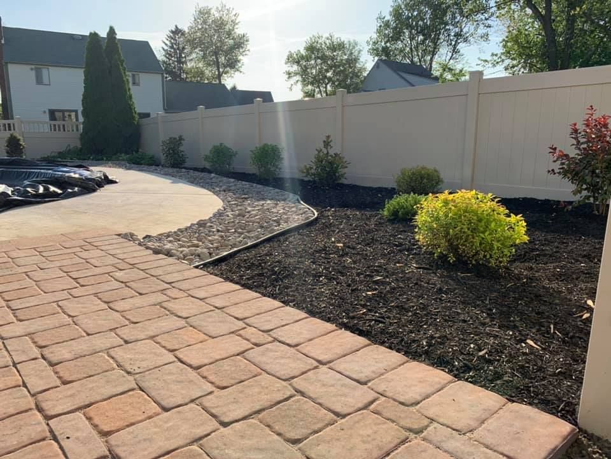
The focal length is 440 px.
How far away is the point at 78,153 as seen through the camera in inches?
729

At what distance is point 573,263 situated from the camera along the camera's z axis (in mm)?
3645

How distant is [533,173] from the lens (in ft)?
20.8

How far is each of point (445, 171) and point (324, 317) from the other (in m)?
5.28

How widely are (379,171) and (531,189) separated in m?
2.86

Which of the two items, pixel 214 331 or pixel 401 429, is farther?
pixel 214 331

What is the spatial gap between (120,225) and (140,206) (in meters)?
1.45

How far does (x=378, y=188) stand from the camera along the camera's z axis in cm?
831

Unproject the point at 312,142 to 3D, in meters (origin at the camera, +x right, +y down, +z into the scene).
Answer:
(0.15, -1.91, 9.75)

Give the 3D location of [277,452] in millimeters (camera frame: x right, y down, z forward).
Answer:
(-103, 826, 1644)

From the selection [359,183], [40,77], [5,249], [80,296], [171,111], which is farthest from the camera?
[171,111]

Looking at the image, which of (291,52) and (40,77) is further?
(291,52)

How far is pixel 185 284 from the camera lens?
3529 mm

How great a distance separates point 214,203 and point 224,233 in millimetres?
2298

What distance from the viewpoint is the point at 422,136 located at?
7.72 meters

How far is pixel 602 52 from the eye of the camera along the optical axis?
20.7m

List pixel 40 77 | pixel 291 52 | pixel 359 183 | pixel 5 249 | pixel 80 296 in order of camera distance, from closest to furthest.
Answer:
pixel 80 296 → pixel 5 249 → pixel 359 183 → pixel 40 77 → pixel 291 52

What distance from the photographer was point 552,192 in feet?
20.0

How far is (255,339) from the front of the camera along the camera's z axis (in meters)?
2.56

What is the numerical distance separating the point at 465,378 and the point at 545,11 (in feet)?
75.6

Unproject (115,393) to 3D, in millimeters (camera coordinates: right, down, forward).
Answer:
(-868, 746, 2021)

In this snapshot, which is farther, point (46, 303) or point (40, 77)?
point (40, 77)

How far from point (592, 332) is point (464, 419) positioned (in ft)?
2.03
